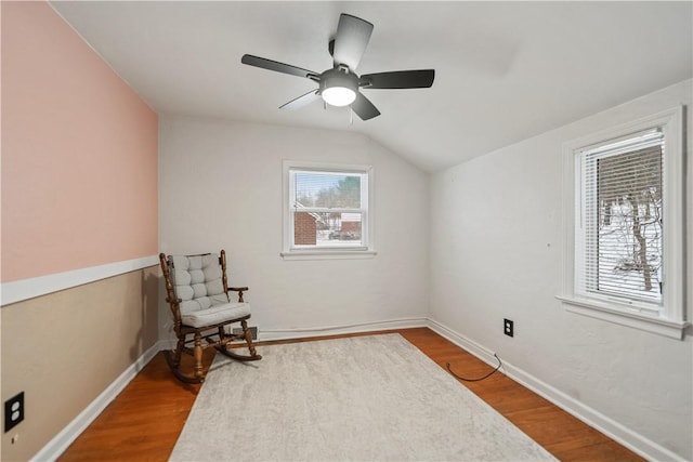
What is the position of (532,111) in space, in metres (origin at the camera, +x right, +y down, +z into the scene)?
(1.30, -0.83, 2.15)

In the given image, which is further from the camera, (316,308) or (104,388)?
(316,308)

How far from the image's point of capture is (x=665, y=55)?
4.73ft

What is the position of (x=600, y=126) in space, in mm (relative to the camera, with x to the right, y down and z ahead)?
(1579, -653, 1908)

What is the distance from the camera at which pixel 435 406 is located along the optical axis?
2078 millimetres

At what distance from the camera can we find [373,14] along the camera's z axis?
1.64 m

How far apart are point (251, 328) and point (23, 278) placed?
2.12m

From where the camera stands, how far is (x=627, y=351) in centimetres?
177

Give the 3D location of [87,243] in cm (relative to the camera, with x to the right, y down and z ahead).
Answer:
(-162, 8, 192)

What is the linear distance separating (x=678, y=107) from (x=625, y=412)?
1671 millimetres

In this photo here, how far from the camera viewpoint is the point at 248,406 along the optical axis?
6.86 feet

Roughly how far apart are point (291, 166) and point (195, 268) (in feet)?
4.82

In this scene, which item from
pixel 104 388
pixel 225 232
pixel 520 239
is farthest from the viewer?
pixel 225 232

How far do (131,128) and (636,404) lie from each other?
12.9ft

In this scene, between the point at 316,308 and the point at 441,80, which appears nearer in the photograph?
the point at 441,80

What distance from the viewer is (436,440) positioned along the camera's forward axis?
1.75m

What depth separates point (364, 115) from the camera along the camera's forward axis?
221 centimetres

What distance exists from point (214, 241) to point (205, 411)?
1.69 metres

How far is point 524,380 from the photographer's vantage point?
7.93 ft

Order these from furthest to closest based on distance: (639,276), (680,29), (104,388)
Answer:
(104,388), (639,276), (680,29)

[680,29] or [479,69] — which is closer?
[680,29]

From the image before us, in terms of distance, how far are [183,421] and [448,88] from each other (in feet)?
9.47

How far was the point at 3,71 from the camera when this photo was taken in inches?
52.8
